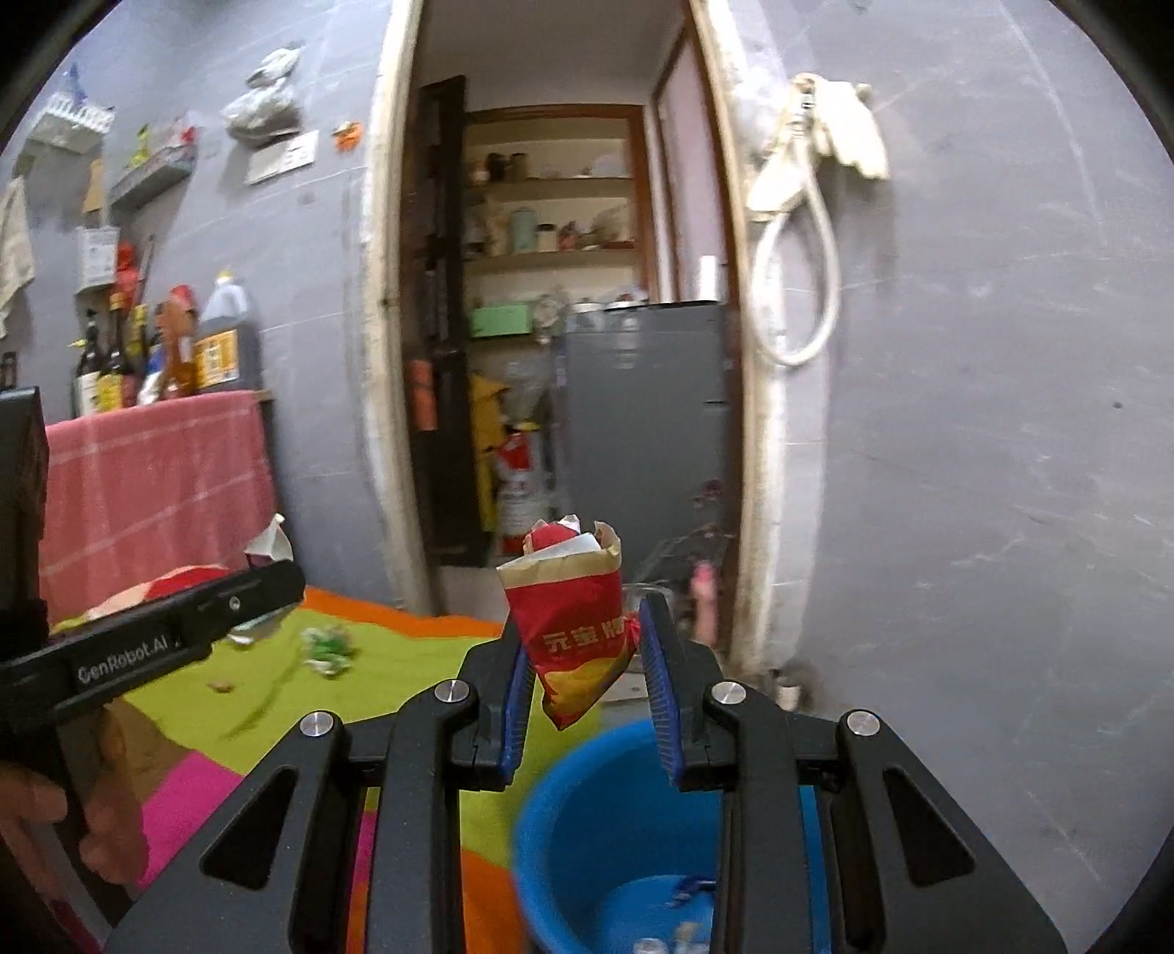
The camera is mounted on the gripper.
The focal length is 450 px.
From the image, the width of the red snack packet is estimated at 2.4 cm.
Looking at the blue bucket and the grey cabinet, the camera sits closer to the blue bucket.
